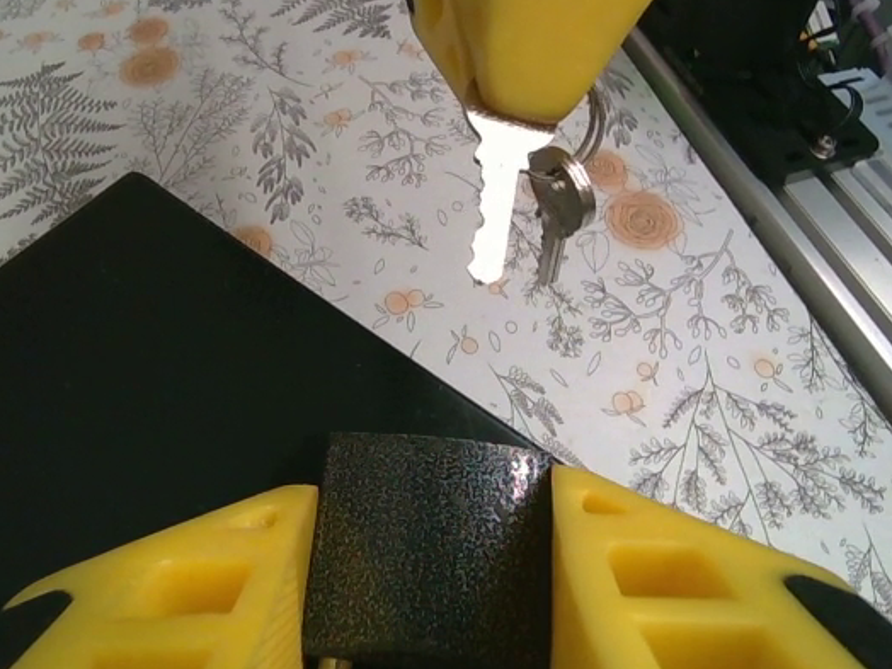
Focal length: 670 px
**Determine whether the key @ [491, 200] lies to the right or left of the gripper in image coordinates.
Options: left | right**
right

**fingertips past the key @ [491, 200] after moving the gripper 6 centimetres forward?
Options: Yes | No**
Yes

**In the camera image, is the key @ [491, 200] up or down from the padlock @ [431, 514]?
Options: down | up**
up

